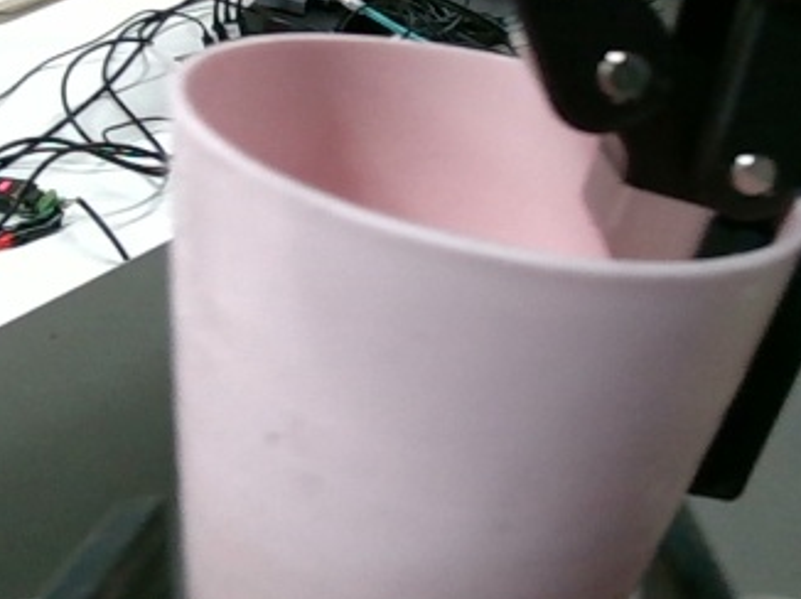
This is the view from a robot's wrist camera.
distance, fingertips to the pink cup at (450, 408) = 0.081 m.
